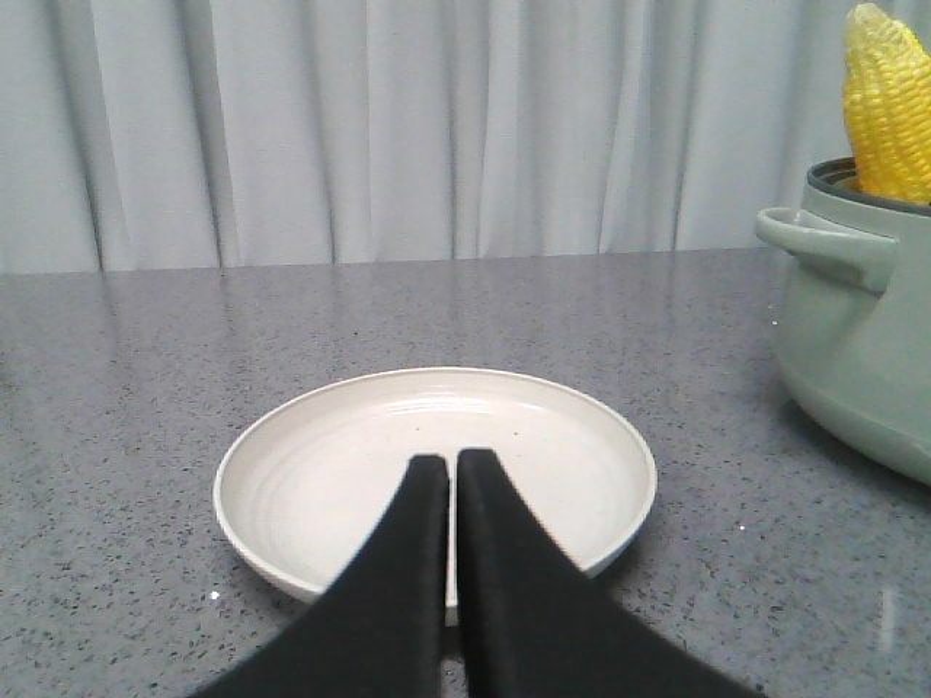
> If I poke the corn at column 888, row 86 on its right side, will it slide toward the centre of the photo?
Yes.
> If you ran np.fliplr on the photo, which side would the white plate at column 306, row 483 appear on, left or right?
Right.
> If this photo were rotated 360 degrees, which side would the white plate at column 306, row 483 be on, left or right?
Left.
> Which direction, left or right, do you sweep the corn at column 888, row 86 to get it farther from the gripper, as the camera sees it?
Right.
